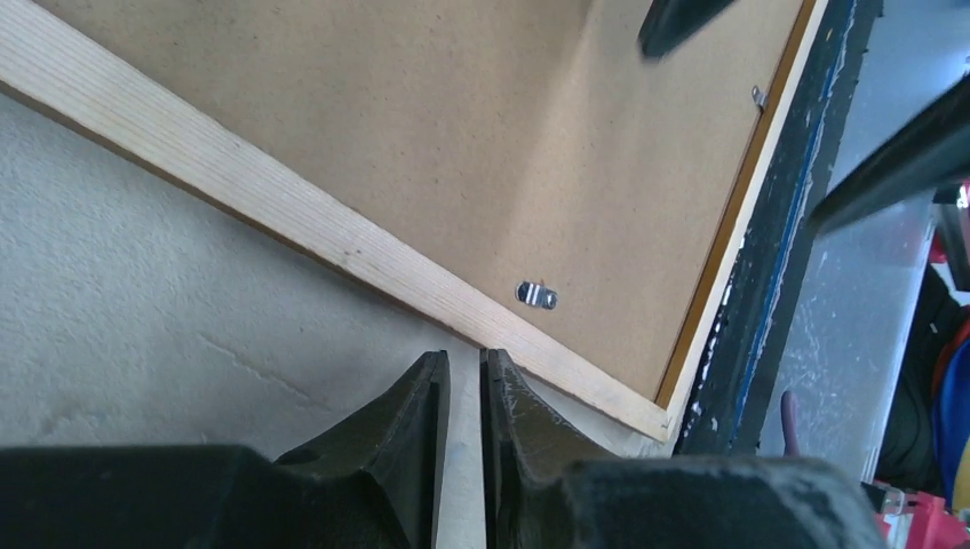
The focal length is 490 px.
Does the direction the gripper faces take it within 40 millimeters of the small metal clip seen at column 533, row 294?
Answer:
yep
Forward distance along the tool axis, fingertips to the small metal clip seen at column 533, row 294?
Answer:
To be level with the small metal clip seen at column 533, row 294, the gripper must still advance 3.8 centimeters.
